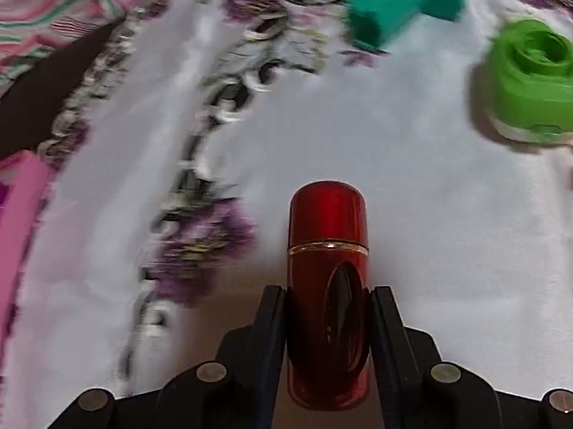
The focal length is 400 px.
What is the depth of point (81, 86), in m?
0.323
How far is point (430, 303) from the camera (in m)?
0.145
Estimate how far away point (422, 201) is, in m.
0.169
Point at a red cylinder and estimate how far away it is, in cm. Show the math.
Pixel: (326, 311)
Edge pixels: (289, 296), (366, 295)
Size in the image = √((366 - 289)² + (296 - 295)²) = 77 px
Physical size ≈ 2.2 cm
Depth = focal length × physical size / size in the image = 400 × 2.2 / 77 = 11.4 cm
